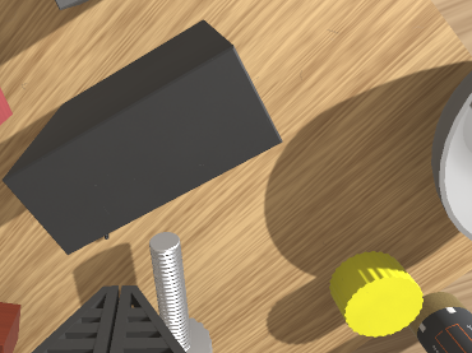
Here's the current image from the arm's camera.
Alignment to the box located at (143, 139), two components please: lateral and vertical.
The offset is 0.006 m right and 0.038 m up.
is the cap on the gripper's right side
yes
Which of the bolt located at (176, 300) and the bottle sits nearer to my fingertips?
The bolt, it's closer.
